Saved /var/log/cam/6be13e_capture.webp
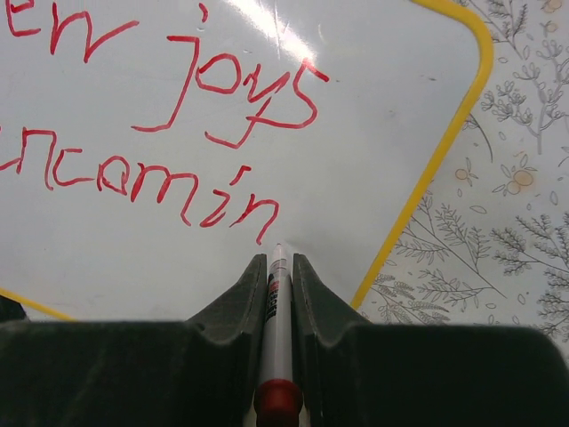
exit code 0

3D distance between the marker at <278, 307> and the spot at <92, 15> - 7.1in.
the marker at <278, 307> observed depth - 4.1in.
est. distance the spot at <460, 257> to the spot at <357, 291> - 4.0in.
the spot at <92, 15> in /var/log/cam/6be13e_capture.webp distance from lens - 7.1in.
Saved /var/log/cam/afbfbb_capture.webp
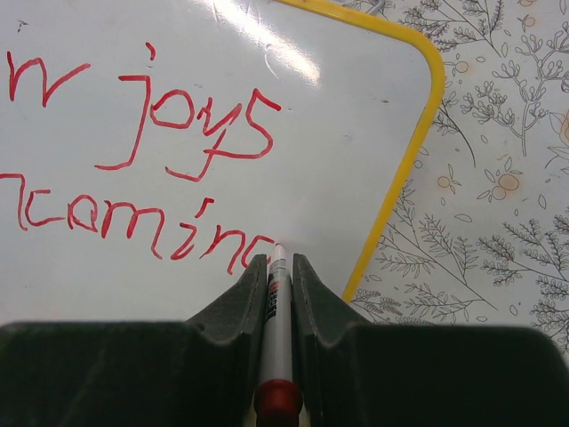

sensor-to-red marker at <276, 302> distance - 4.3in.
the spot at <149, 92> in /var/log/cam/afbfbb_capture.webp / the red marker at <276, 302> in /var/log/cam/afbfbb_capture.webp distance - 5.2in.
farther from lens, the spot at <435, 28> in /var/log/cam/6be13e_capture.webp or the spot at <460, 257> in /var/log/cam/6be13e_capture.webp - The spot at <460, 257> in /var/log/cam/6be13e_capture.webp.
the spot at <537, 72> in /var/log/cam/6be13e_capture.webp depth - 10.4in.
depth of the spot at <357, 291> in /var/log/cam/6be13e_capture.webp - 8.1in.
